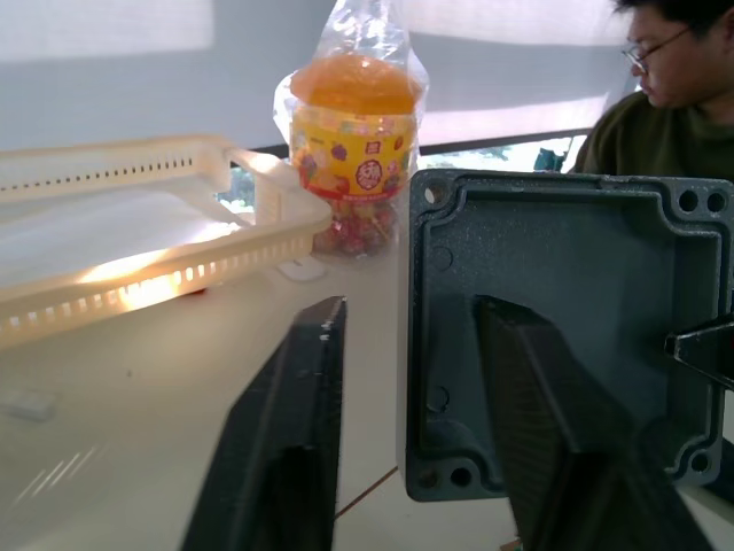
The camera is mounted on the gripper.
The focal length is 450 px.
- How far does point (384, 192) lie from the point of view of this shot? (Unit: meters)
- Looks like 0.488 meters.
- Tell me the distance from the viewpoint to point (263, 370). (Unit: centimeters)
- It's about 7.2 centimeters away.
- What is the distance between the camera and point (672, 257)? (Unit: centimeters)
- Depth: 11.6 centimeters.
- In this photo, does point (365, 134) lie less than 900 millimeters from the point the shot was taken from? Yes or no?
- Yes.
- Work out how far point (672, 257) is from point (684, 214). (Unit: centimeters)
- 1.2 centimeters
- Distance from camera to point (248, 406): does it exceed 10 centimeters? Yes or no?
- No.
